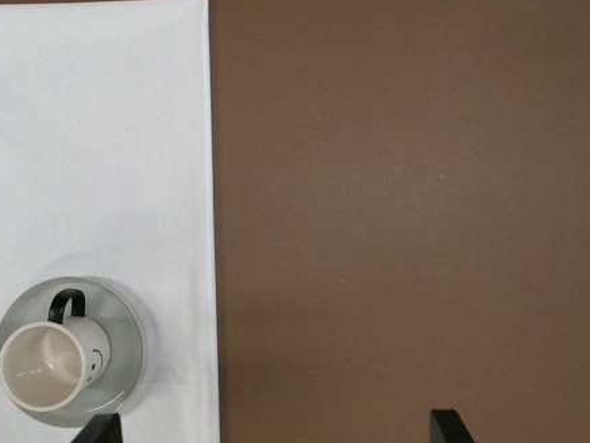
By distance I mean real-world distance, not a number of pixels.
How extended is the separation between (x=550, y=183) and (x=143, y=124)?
0.506 m

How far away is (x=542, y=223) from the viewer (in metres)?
0.628

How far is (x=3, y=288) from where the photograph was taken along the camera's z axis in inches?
25.96

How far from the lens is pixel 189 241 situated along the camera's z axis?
649 mm

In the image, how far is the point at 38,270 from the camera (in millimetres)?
658

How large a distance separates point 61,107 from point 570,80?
0.632m

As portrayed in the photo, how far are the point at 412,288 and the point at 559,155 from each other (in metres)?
0.243

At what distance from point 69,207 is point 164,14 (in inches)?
10.55

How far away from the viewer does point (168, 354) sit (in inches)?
25.46

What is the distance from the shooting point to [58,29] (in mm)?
664

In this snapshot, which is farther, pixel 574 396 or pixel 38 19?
pixel 38 19

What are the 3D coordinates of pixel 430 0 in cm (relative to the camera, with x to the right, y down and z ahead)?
(16.7, -27.3, 64.3)

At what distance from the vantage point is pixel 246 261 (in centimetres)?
64.5

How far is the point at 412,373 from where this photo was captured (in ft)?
2.069

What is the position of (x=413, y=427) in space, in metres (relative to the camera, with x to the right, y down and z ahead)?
(0.146, 0.252, 0.629)

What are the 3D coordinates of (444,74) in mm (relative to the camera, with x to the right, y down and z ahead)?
(185, -180, 639)

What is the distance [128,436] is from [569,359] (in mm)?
550

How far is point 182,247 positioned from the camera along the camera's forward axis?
649mm

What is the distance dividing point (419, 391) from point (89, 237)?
0.449 m
